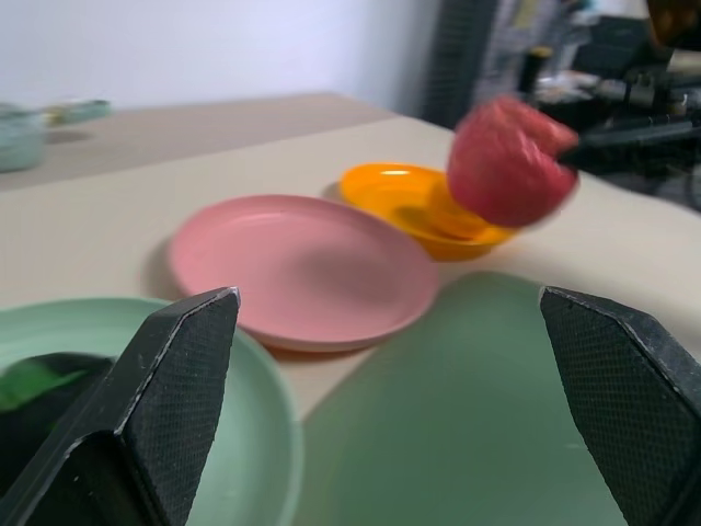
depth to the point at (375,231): 15.2 inches
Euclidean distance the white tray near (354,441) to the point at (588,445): can't see any white tray
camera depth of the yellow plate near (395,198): 19.5 inches
